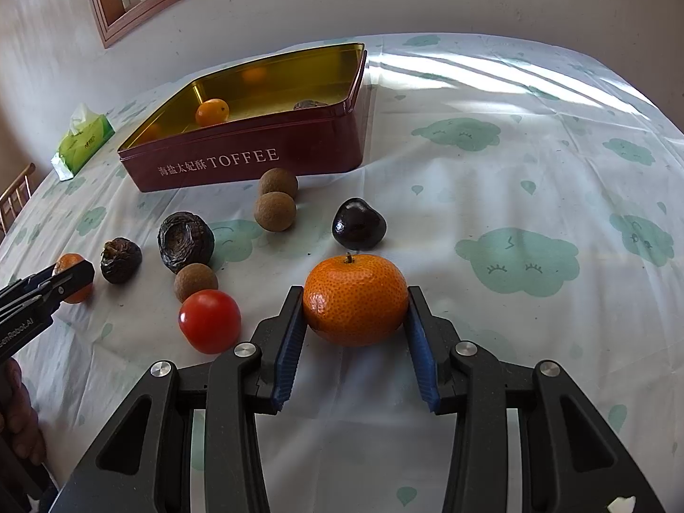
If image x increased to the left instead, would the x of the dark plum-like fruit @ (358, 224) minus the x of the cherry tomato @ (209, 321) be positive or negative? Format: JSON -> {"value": "negative"}
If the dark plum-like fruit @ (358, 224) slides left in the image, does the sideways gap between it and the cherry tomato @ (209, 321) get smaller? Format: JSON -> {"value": "yes"}
